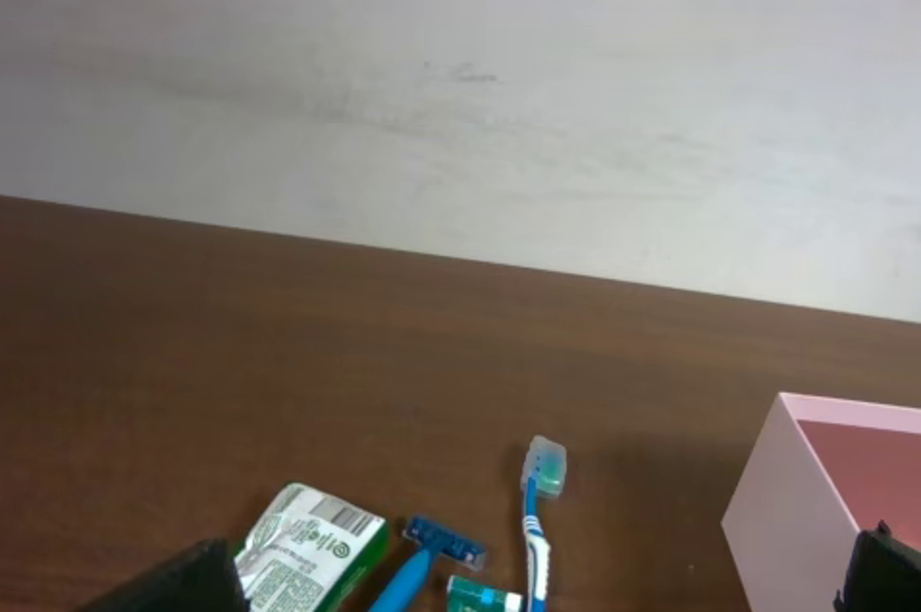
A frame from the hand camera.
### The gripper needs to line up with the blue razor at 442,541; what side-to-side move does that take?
5.1 centimeters left.

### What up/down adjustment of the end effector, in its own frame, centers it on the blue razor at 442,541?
14.3 centimeters down.

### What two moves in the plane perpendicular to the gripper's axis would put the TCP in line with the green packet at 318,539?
9.6 centimeters left, 11.6 centimeters down.

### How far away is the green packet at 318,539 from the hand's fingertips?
19.8 centimeters.

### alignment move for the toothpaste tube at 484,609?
2.8 centimeters left, 15.0 centimeters down.

